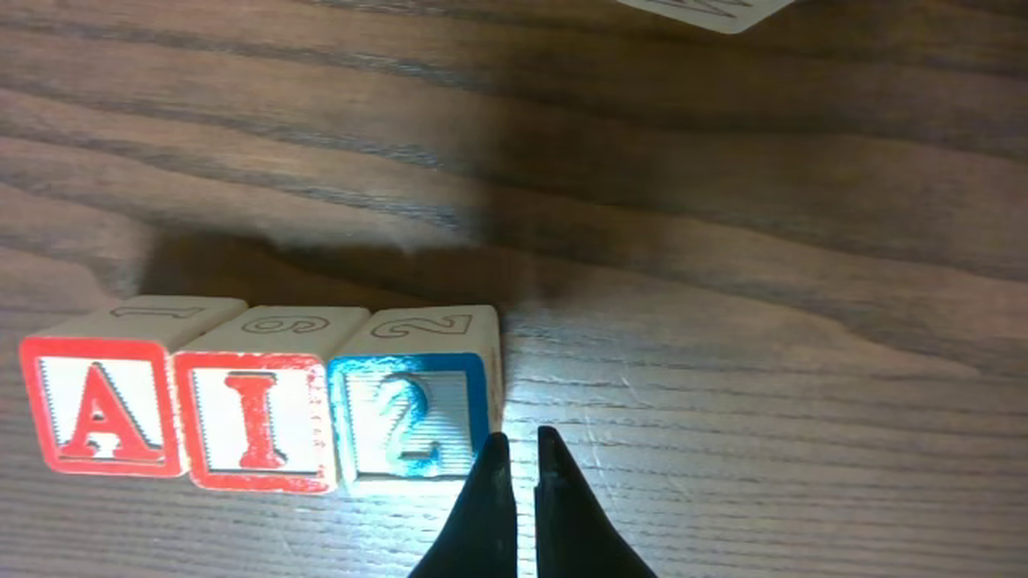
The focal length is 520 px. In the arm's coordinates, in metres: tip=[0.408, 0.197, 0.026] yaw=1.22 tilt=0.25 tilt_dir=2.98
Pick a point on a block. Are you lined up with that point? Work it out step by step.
Block: at (93, 360)
Going straight down, the gripper lands at: (516, 403)
Offset right in the picture ≈ -0.079 m
Offset up in the picture ≈ 0.020 m
Picture right, in the arm's axes = (cos(yaw), sin(yaw)) = (cos(1.22), sin(1.22)) = (0.344, 0.939)
Picture up, in the arm's axes = (-sin(yaw), cos(yaw)) = (-0.939, 0.344)
Move = offset right × picture right + offset up × picture up = -0.079 × (0.344, 0.939) + 0.020 × (-0.939, 0.344) = (-0.046, -0.067) m
Goal = tip + move = (0.408, 0.197) + (-0.046, -0.067) = (0.362, 0.130) m
Length of the move = √((-0.046)² + (-0.067)²) = 0.081 m
Lined up (within 0.02 m)? 0.081 ≥ 0.02, so no
